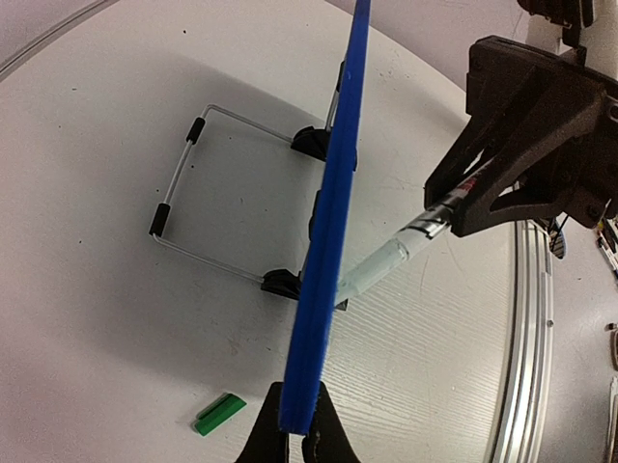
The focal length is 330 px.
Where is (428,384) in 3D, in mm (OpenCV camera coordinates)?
(127, 158, 284)

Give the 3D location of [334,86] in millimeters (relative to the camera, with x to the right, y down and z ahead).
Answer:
(46, -190, 419)

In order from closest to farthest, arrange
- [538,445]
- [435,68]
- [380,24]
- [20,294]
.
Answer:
[20,294] < [538,445] < [380,24] < [435,68]

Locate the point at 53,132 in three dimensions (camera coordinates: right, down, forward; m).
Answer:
(-0.244, -0.092, 0.252)

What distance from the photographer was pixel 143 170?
0.27m

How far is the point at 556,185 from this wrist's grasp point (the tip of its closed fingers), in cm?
13.7

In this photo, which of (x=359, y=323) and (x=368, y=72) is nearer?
(x=359, y=323)

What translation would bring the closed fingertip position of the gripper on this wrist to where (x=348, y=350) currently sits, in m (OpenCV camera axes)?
(0.041, 0.058, 0.179)

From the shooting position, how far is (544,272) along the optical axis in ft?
1.36

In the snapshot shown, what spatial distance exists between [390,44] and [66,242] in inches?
23.80

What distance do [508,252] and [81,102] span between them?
1.901 ft

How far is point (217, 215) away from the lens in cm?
28.3

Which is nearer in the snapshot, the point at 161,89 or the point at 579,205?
the point at 579,205

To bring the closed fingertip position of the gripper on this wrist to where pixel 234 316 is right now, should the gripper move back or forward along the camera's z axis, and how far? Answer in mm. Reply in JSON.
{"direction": "forward", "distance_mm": 158}

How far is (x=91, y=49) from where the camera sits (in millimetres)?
307

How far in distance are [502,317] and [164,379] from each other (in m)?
0.39

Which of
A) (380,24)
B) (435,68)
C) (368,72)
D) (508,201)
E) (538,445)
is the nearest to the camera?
(508,201)

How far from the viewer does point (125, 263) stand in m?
0.24

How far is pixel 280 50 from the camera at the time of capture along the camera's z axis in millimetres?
415

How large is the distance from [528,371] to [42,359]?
1.701 feet

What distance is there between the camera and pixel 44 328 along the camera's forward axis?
7.47 inches

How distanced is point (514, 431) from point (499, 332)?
0.13 meters

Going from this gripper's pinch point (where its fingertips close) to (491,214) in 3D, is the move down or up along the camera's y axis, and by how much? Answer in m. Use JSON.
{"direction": "up", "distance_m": 0.056}

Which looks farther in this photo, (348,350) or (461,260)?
(461,260)

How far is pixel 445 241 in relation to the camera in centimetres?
37.2

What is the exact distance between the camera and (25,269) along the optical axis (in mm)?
200

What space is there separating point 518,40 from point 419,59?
213mm
